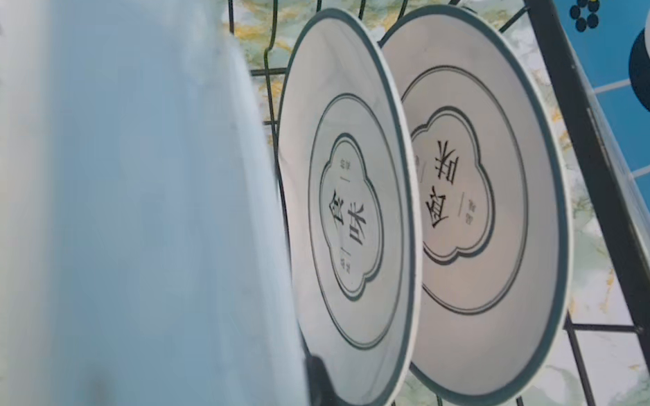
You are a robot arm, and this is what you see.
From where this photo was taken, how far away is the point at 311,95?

The picture puts the point at 311,95 at a depth of 249 mm.

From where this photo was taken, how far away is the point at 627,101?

The picture puts the point at 627,101 at a depth of 420 mm.

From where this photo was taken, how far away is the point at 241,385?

The picture puts the point at 241,385 at a depth of 82 mm.

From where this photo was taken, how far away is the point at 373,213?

The picture puts the point at 373,213 at a depth of 204 mm.

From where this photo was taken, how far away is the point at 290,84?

The picture puts the point at 290,84 at a depth of 267 mm.

